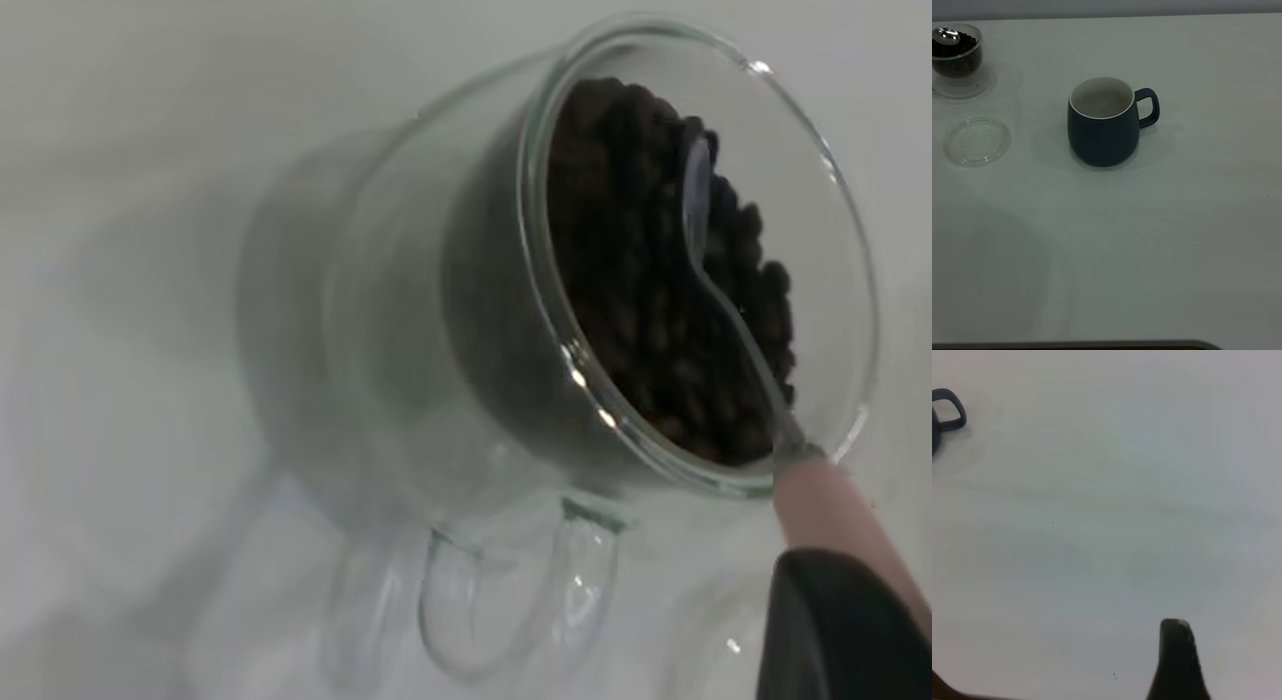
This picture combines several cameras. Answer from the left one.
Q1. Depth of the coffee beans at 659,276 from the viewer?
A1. ~22.9 centimeters

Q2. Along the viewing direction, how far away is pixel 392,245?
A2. ~27.8 centimeters

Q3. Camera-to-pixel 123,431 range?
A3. ~23.5 centimeters

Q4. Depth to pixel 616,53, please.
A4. ~22.6 centimeters

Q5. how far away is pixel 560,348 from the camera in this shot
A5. ~19.8 centimeters

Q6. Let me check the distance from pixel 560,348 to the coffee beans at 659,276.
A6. ~3.9 centimeters

